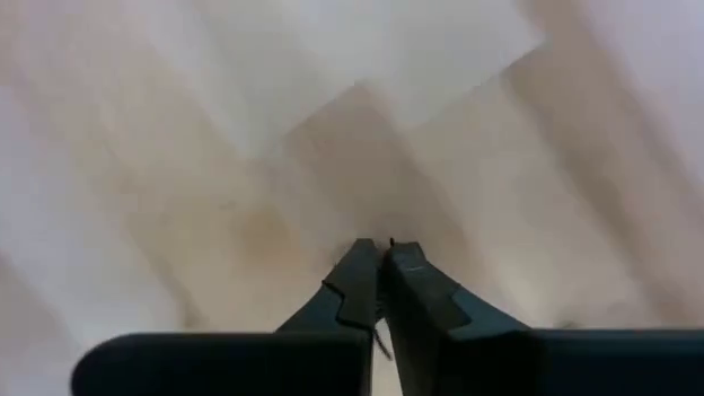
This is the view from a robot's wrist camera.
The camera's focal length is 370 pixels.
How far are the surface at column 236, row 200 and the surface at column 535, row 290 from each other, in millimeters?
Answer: It comes to 92 mm.
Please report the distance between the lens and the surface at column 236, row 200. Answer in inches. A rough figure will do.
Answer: I'd estimate 4 in.
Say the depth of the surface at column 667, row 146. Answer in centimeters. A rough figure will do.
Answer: Depth: 9 cm.
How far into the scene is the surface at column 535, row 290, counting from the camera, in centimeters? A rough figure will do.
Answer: Close to 11 cm.
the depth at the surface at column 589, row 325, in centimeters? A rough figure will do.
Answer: I'd estimate 11 cm.
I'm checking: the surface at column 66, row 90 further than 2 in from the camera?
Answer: yep
